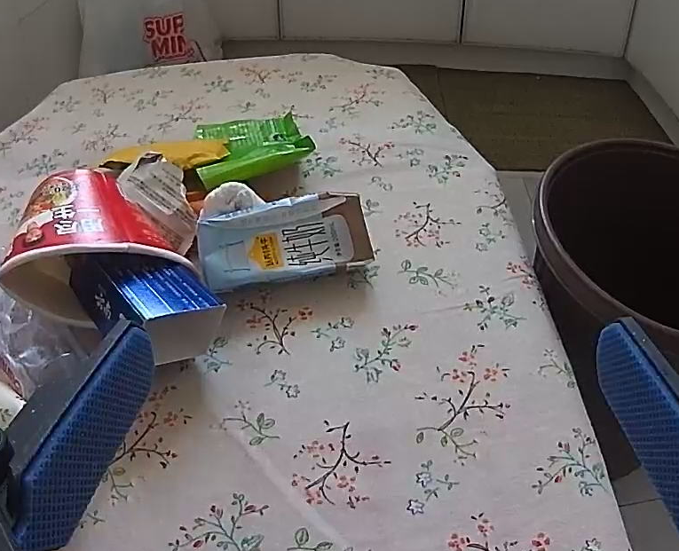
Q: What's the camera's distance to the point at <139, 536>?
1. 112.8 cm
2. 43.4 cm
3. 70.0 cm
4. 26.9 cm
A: 4.
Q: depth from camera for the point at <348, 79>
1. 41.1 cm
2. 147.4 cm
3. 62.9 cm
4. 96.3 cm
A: 3.
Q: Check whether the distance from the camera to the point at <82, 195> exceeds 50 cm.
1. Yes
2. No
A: 2.
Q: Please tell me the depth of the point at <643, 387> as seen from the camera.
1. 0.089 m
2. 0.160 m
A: 1.
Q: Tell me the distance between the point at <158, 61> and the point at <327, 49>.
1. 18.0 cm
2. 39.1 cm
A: 2.
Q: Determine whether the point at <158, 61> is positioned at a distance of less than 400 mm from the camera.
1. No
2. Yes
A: 1.
